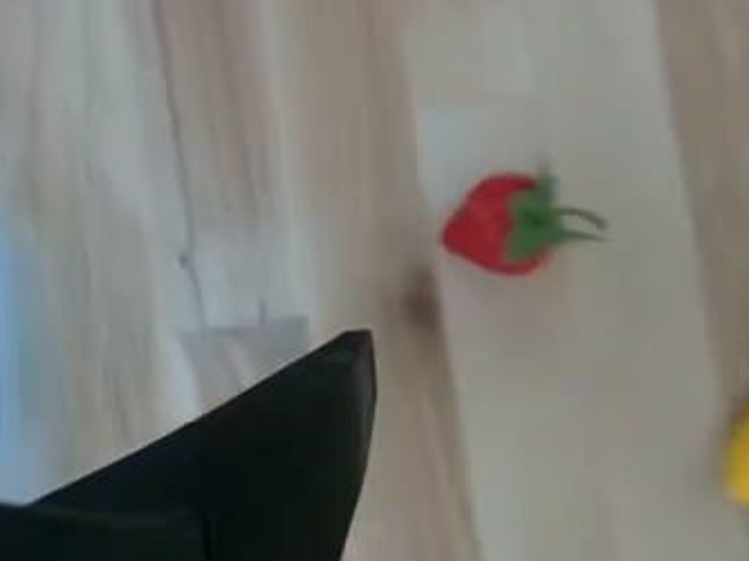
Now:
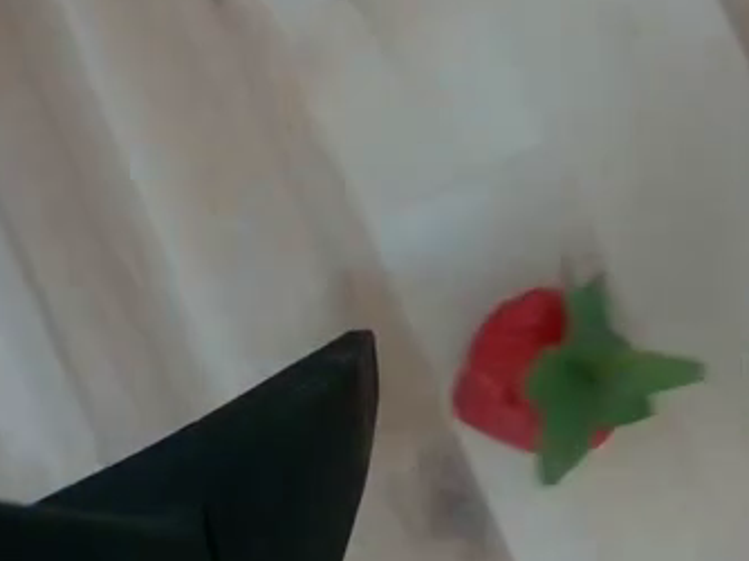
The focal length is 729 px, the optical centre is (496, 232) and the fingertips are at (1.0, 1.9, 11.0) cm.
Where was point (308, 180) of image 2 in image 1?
[383, 75]
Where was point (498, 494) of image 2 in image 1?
[452, 301]
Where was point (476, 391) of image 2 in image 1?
[457, 230]
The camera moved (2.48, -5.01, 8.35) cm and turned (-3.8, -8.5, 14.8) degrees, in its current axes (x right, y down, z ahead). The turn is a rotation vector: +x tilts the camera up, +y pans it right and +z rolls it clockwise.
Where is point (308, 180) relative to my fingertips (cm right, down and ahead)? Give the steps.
In image 1: (383, 75)
Lens distortion: small
With the camera's turn undone = (383, 75) rotated by (3.8, 8.5, -14.8) degrees = (448, 47)
Disparity in x = 448 − 308 = 140 px
Pixels from centre = 448 − 496 = -48 px
Depth = (focal length × move right − pixels from centre × move ahead) / disparity = (729 × 2.48 − (-48) × 8.35) / 140 = (1807.92 − (-400.8)) / 140 = 2208.72 / 140 = 15.8 cm
Right of the camera = (x − centre x) × depth / focal length = (308 − 496) × 15.8 / 729 = -4.1 cm
Down from the camera = (y − centre y) × depth / focal length = (180 − 232) × 15.8 / 729 = -1.1 cm
From the fingertips = (right, down, depth) − fingertips = (-4.1, -1.1, 15.8) − (1.0, 1.9, 11.0) = (-5.1, -3.0, 4.8) cm
Between the fingers? no
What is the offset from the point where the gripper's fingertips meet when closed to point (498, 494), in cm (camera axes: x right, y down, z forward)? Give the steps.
In image 1: (452, 301)
Lens distortion: small
With the camera's turn undone = (452, 301) rotated by (3.8, 8.5, -14.8) degrees = (572, 248)
Disparity in y = 248 − 494 = -246 px
Pixels from centre = 248 − 232 = 16 px
Depth = (focal length × move down − pixels from centre × move ahead) / disparity = (729 × (-5.01) − 16 × 8.35) / (-246) = (-3652.29 − 133.6) / (-246) = -3785.89 / (-246) = 15.4 cm
Right of the camera = (x − centre x) × depth / focal length = (498 − 496) × 15.4 / 729 = 0.0 cm
Down from the camera = (y − centre y) × depth / focal length = (494 − 232) × 15.4 / 729 = 5.5 cm
From the fingertips = (right, down, depth) − fingertips = (0.0, 5.5, 15.4) − (1.0, 1.9, 11.0) = (-1.0, 3.6, 4.4) cm
Between the fingers? no
